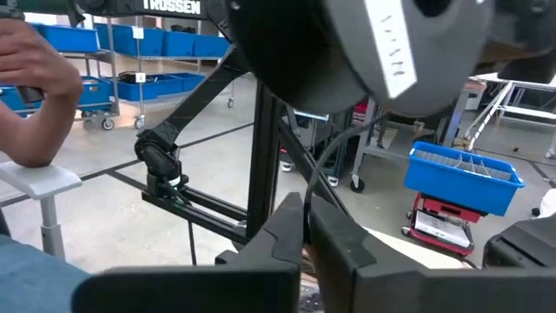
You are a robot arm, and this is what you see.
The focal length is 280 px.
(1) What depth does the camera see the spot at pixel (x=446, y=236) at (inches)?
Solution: About 66.2 inches
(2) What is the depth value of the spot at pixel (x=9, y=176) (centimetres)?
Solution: About 65.8 centimetres
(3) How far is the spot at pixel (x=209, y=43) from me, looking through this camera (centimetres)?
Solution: About 390.7 centimetres
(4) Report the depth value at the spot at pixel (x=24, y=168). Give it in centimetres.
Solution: About 68.2 centimetres
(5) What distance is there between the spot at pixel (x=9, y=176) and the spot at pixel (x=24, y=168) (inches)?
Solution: About 1.3 inches
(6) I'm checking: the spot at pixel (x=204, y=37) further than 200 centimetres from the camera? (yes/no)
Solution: Yes
